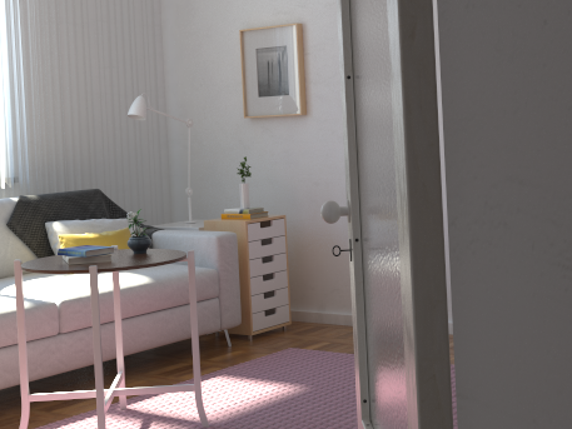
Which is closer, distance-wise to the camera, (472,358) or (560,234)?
(560,234)

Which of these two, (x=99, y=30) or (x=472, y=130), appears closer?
(x=472, y=130)

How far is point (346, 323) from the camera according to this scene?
629 cm

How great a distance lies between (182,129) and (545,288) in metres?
6.43

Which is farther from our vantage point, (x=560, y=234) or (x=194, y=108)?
(x=194, y=108)

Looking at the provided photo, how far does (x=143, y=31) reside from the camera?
6.72 metres

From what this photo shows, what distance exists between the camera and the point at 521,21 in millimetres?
586

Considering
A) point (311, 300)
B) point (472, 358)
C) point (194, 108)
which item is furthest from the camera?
point (194, 108)

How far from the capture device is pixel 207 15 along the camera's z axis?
673cm

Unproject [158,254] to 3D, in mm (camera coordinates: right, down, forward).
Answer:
(-490, 152, 4294)

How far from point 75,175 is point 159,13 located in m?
1.28

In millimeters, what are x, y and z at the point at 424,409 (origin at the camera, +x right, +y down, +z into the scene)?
(79, 110, 636)

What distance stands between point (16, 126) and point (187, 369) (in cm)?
168

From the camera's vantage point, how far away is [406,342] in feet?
2.20

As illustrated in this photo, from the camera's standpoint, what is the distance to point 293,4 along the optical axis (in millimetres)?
6319

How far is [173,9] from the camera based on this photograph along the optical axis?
272 inches

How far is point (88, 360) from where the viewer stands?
5034 mm

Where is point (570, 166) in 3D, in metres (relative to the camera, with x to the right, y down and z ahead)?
(0.15, -0.02, 0.58)

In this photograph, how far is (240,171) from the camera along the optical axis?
6138 mm

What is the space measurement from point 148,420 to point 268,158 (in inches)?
95.7

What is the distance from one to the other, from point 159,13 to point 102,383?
3.55m

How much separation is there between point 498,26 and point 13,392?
15.8 feet

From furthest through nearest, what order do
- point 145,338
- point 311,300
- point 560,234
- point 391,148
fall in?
point 311,300 > point 145,338 > point 391,148 > point 560,234
